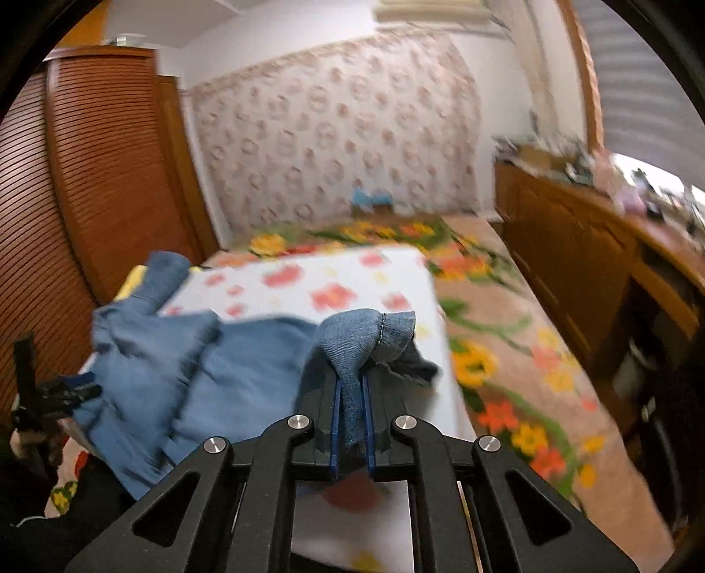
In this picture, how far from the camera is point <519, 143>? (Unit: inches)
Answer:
54.1
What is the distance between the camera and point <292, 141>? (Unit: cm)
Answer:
186.5
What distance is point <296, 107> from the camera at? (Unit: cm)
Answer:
170.1
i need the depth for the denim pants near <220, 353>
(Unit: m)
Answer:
0.340
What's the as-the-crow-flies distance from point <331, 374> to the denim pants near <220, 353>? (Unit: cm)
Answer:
29.5
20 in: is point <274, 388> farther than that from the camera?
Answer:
nope
